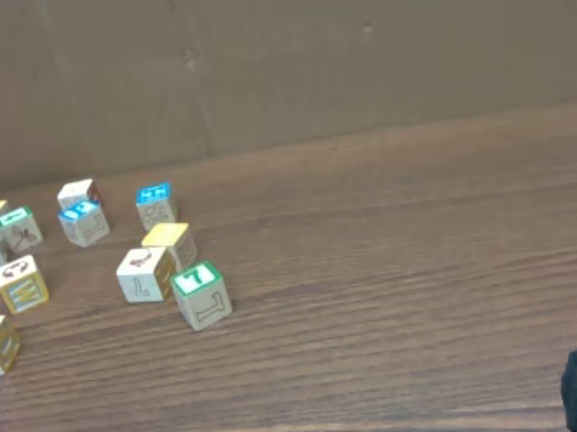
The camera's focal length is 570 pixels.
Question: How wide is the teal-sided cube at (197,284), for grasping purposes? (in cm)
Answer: 3.3

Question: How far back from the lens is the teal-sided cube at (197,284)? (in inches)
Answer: 15.1

